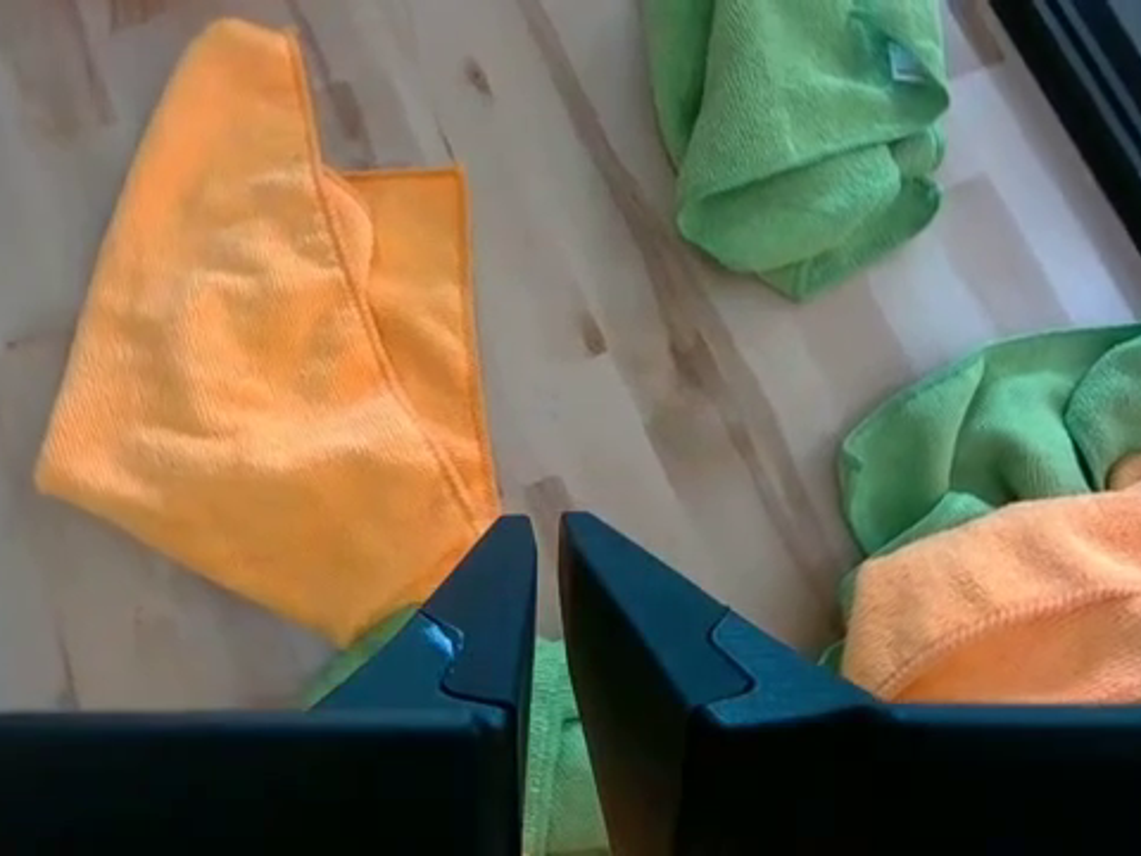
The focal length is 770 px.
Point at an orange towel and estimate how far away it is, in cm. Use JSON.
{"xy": [267, 436], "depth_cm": 31.1}
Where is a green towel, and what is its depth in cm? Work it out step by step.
Location: (802, 84)
Endpoints: (666, 149), (942, 149)
Span in the image = 942 - 666 = 276 px
Physical span ≈ 13.0 cm
Distance from the camera = focal length × physical span / span in the image = 770 × 13.0 / 276 = 36.3 cm
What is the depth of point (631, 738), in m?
0.075
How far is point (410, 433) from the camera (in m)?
0.308
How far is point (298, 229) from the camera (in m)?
0.342
